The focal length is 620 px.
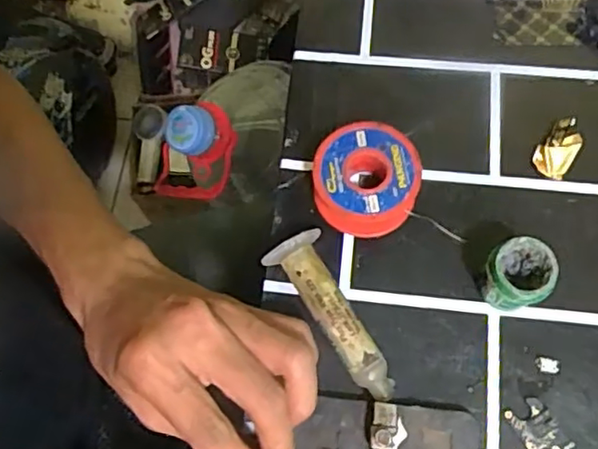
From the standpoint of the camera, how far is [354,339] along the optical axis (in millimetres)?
294

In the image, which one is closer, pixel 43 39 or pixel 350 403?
pixel 350 403

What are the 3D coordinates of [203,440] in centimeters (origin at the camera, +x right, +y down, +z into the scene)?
(-4.0, 9.0, 25.9)

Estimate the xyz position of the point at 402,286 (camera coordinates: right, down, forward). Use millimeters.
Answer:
(53, 32, 320)

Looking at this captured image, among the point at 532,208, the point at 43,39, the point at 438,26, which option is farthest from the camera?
the point at 43,39

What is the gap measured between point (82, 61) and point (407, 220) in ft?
3.574

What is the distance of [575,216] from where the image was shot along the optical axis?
1.087ft

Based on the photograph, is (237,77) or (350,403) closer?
(350,403)

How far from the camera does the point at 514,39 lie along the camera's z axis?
0.366m

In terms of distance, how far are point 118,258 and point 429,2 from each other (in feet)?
0.785

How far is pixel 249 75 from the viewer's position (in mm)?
850

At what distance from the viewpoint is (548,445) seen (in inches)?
11.43

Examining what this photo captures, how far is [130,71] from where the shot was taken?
123.6 cm

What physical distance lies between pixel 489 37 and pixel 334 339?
204mm

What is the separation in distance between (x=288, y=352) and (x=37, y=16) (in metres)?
1.187

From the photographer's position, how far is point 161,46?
1160 millimetres

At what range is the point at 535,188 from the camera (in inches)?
13.22

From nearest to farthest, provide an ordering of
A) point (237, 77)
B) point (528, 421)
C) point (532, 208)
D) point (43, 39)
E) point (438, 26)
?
point (528, 421), point (532, 208), point (438, 26), point (237, 77), point (43, 39)

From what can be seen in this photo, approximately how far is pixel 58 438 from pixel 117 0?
1009 millimetres

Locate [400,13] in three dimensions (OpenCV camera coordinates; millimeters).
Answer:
(62, -128, 379)

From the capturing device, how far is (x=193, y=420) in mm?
258

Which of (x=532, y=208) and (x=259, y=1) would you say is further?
(x=259, y=1)

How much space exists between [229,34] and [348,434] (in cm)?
94.4
